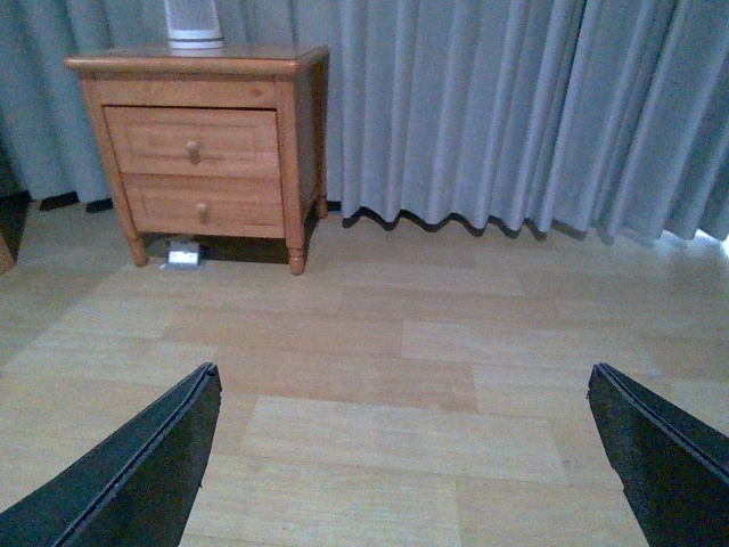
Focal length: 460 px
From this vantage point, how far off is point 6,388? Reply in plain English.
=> Around 32.9 inches.
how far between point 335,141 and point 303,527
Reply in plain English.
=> roughly 38.4 inches
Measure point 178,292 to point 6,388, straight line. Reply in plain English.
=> That's roughly 15.3 inches.
